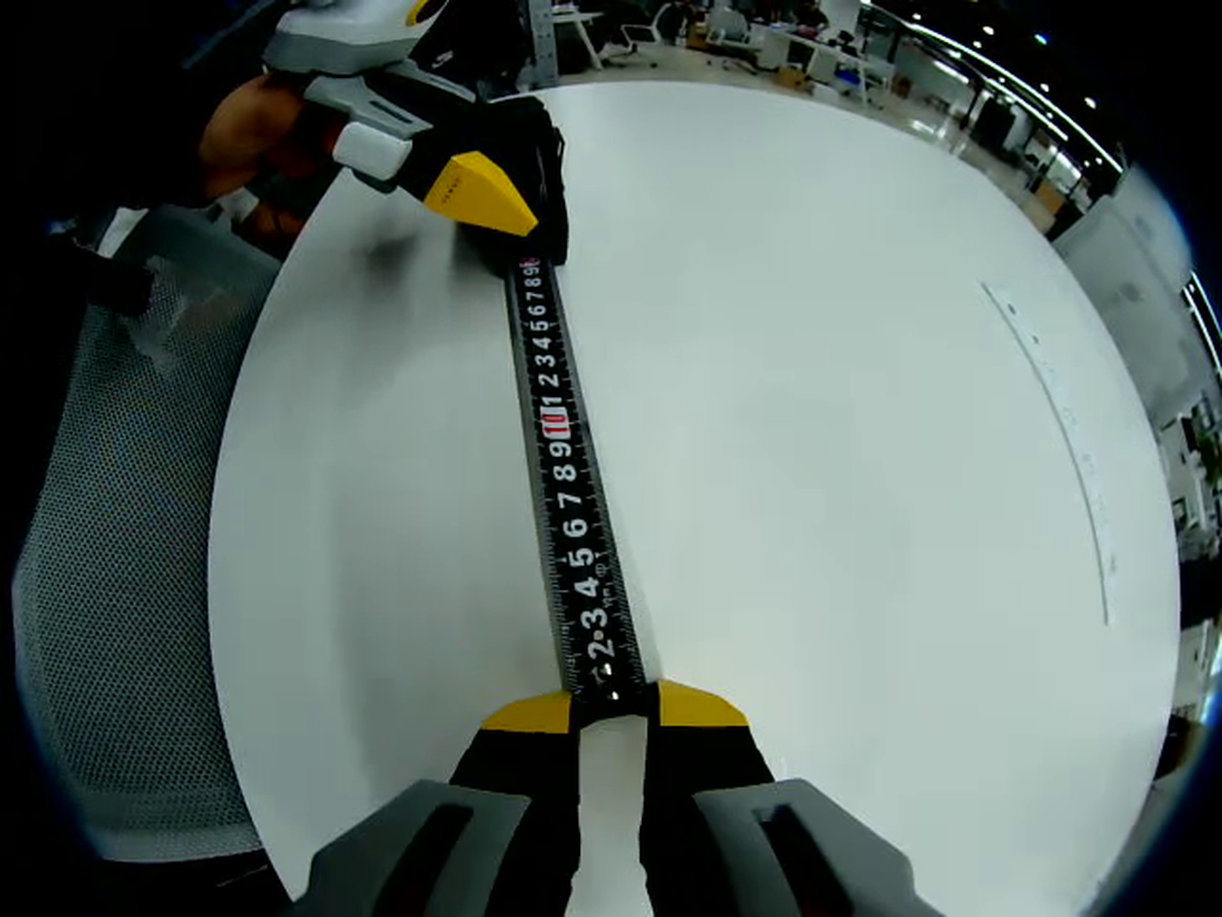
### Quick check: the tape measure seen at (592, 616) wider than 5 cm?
nope

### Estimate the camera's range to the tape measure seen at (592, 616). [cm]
11.0 cm

